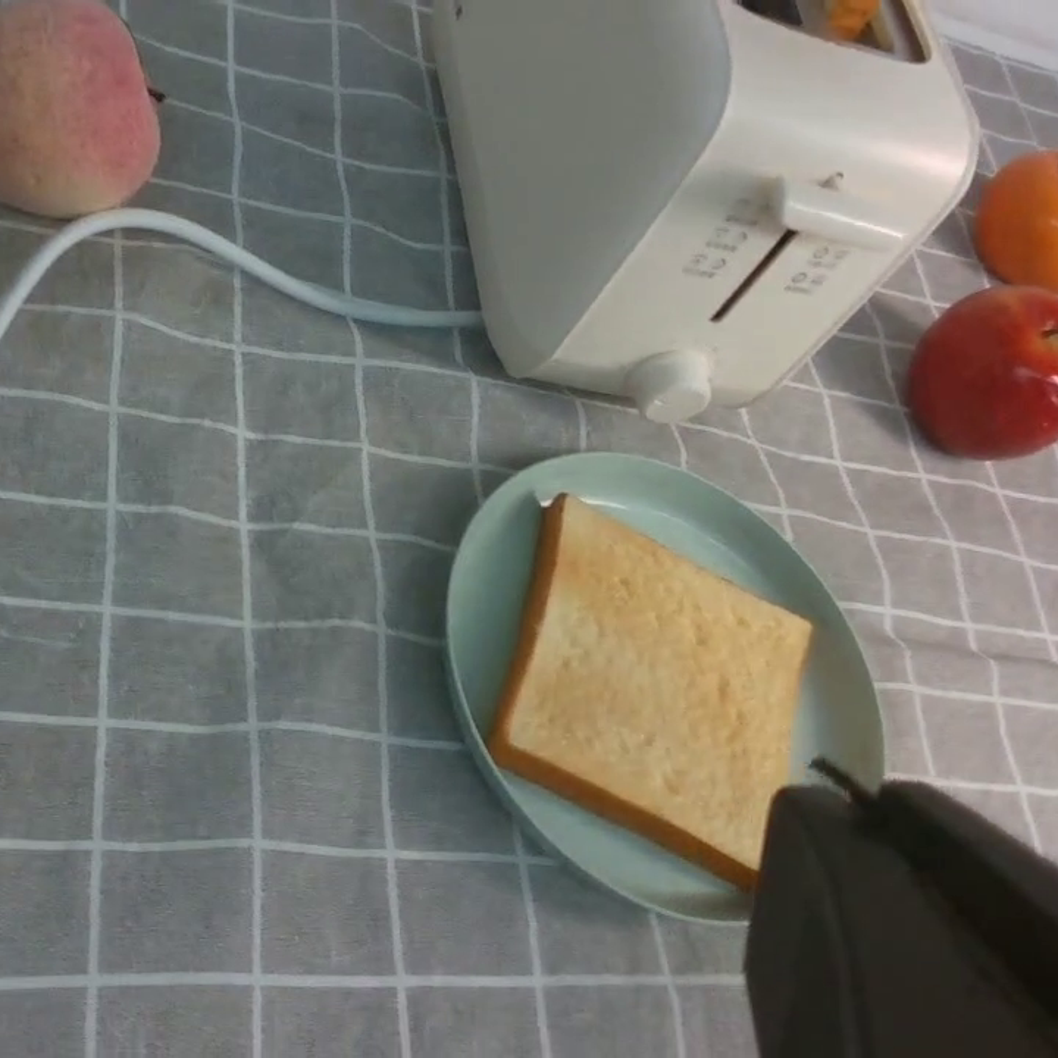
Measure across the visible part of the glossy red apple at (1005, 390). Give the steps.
Real span ≈ 7.7 cm
Endpoints: (1005, 287), (1005, 457)
Span in the image = 457 − 287 = 170 px
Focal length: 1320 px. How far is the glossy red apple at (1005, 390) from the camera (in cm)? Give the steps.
Depth = focal length × real span / span in the image = 1320 × 7.7 / 170 = 59.8 cm
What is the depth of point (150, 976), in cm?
37.2
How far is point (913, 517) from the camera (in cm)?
59.3
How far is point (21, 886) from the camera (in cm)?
36.8
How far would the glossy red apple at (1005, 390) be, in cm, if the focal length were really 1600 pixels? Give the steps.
Depth = focal length × real span / span in the image = 1600 × 7.7 / 170 = 72.5 cm
